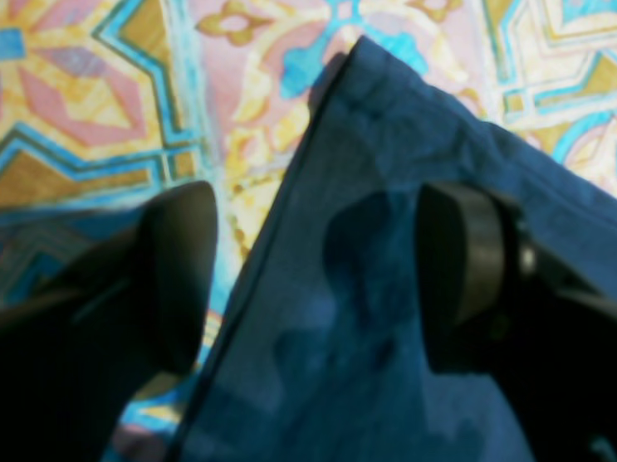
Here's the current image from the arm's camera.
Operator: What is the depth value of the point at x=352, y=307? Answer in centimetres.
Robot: Roughly 12.2 cm.
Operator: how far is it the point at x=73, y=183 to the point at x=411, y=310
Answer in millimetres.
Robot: That's roughly 94 mm.
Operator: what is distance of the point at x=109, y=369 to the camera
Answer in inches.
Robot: About 3.0 in.
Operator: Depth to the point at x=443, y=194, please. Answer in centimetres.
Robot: That's 8.9 cm.
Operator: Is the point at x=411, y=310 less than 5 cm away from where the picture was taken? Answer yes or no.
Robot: no
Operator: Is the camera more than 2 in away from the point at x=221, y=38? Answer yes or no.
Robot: yes
